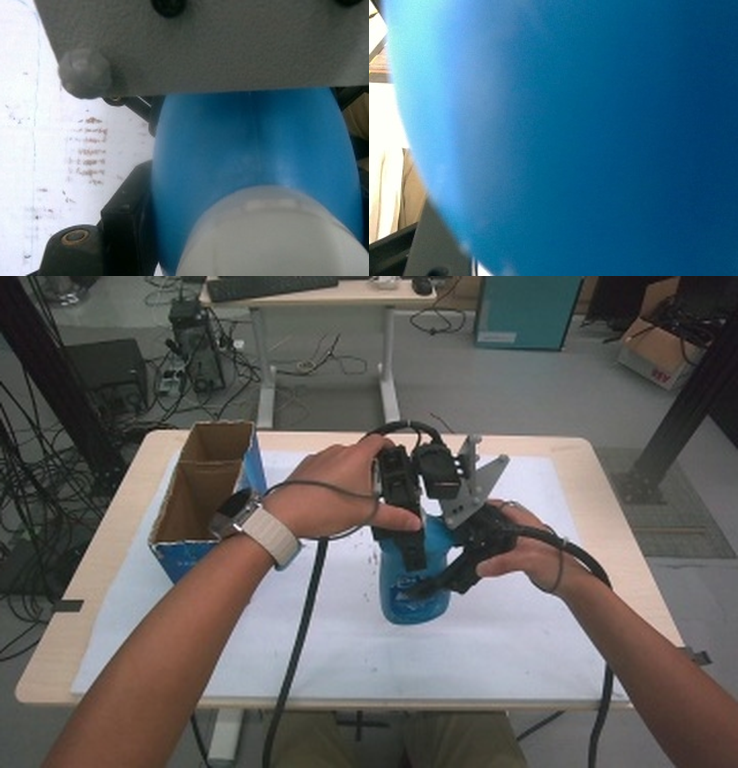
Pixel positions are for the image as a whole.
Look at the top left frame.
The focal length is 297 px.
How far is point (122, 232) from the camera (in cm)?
7.2
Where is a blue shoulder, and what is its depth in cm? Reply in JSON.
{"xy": [256, 154], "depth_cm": 7.0}
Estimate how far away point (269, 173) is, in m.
0.07
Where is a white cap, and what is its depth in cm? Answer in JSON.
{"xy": [276, 262], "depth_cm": 5.2}
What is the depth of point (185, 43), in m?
0.05
